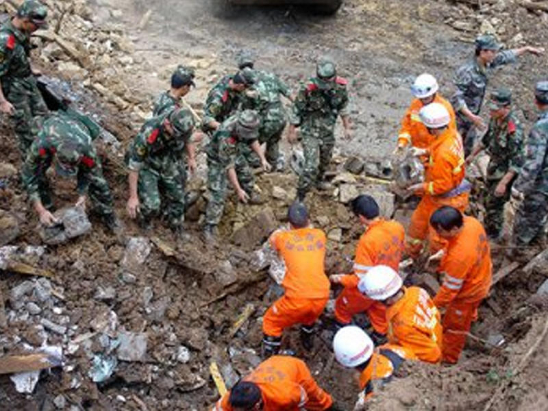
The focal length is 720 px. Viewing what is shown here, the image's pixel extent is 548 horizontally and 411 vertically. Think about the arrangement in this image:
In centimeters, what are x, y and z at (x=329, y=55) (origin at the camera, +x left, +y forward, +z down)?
(-96, 1248, -261)

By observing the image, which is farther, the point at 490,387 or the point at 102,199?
the point at 102,199

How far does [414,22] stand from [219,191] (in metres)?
7.55

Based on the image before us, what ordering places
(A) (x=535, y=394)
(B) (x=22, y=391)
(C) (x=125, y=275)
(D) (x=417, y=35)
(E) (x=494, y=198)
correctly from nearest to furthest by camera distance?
(A) (x=535, y=394)
(B) (x=22, y=391)
(C) (x=125, y=275)
(E) (x=494, y=198)
(D) (x=417, y=35)

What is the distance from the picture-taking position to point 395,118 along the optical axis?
11.0 m

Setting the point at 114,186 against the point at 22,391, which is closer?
the point at 22,391

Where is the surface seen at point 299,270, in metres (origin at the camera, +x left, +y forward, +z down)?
(-0.22, 6.35, 0.57)

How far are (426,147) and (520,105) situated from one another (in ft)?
14.3

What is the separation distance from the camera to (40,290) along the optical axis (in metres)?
6.43

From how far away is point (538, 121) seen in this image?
750cm

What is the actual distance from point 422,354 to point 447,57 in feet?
27.1

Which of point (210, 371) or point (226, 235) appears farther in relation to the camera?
point (226, 235)

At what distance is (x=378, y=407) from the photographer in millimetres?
4828

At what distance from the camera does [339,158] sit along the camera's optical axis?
9.79m

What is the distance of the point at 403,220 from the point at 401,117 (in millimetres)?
3052

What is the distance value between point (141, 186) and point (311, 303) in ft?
7.10

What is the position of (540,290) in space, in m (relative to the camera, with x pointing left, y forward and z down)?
(-2.60, 7.01, 0.83)

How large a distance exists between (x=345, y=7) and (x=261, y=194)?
6.82 m

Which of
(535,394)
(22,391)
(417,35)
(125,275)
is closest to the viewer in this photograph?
(535,394)

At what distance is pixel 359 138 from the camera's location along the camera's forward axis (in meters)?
10.5

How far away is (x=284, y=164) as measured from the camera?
934 cm

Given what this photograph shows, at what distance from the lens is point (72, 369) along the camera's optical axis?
237 inches

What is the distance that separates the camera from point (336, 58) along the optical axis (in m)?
12.4
